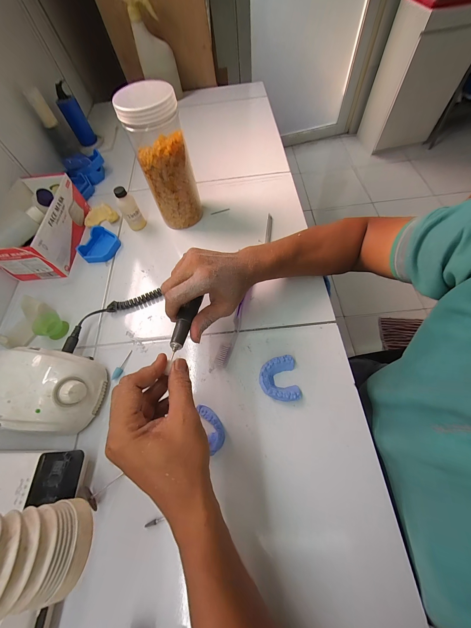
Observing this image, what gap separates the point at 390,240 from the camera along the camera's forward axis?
14.77 inches

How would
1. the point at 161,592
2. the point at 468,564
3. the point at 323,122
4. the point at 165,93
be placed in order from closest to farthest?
the point at 468,564
the point at 161,592
the point at 165,93
the point at 323,122

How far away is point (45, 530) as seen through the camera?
0.178 metres

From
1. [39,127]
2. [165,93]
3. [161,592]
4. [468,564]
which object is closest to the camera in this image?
[468,564]

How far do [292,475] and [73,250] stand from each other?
55.8cm

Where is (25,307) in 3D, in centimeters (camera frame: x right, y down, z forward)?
(-37.5, -1.2, 42.3)

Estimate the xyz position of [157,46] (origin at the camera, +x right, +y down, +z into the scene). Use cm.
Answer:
(-22.8, -78.1, 69.0)

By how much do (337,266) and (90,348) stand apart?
440 millimetres

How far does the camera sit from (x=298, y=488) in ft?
0.954

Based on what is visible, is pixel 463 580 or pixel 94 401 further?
pixel 94 401

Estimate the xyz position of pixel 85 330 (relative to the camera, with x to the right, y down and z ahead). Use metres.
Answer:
(-0.263, 0.029, 0.413)

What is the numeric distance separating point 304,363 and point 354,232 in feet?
0.745

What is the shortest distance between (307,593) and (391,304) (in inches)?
49.75

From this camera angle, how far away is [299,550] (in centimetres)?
26.0

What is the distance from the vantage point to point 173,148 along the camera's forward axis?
0.373m

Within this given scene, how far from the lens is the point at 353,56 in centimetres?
180.7

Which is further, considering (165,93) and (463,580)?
(165,93)

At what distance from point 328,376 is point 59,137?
0.832 metres

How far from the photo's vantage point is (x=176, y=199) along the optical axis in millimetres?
447

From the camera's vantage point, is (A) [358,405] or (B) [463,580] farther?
(A) [358,405]

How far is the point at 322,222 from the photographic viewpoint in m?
1.692

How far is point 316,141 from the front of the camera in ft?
6.951

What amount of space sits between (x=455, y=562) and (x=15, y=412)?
0.461 m
